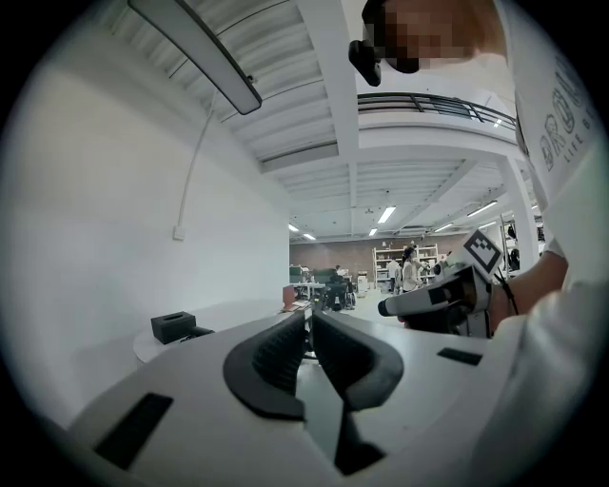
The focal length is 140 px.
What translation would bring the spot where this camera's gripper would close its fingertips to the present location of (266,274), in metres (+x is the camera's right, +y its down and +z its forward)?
(-0.527, 0.401, 1.800)

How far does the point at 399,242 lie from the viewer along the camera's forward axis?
4453 millimetres

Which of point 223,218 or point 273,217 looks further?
point 273,217

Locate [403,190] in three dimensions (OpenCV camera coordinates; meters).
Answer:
(2.148, -1.101, 2.654)

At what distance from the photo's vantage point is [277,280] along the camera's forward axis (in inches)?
84.87

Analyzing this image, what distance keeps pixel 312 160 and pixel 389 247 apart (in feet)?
13.644

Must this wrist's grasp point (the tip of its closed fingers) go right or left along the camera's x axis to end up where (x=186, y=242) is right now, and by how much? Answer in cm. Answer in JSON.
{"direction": "left", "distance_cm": 88.1}

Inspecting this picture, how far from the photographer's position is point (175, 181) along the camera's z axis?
78.5cm

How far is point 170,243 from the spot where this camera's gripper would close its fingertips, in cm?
112.7

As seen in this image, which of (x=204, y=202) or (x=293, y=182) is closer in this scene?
(x=204, y=202)

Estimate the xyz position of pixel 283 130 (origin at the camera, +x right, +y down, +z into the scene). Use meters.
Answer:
(-0.246, -1.265, 1.390)

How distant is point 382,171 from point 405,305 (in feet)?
8.498

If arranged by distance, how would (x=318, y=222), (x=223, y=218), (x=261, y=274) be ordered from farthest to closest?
(x=318, y=222) > (x=261, y=274) > (x=223, y=218)

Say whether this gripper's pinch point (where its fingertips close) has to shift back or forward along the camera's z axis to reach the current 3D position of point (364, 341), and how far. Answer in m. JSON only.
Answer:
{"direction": "back", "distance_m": 0.055}

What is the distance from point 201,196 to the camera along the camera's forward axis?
1.015 m

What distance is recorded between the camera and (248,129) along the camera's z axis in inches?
52.18

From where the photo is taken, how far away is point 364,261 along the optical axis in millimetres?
4598

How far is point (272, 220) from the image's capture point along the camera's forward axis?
2.159 meters

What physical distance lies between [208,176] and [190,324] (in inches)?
45.81

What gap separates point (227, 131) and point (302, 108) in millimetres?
837

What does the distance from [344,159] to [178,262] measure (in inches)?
77.01

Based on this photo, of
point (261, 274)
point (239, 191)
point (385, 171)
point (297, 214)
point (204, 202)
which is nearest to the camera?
point (204, 202)

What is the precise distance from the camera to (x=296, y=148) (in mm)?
1676

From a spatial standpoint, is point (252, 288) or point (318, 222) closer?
point (252, 288)

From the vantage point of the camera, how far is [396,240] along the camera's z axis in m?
4.479

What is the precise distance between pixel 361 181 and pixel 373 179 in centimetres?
22.8

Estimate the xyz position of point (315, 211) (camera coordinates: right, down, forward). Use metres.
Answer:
(0.271, -0.754, 3.561)
